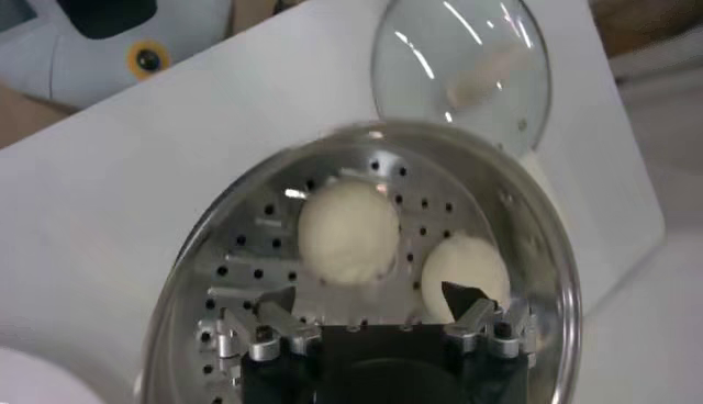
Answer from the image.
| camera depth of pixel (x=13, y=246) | 0.33 m |
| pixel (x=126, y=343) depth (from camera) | 0.36 m |
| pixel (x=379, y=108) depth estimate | 0.44 m |
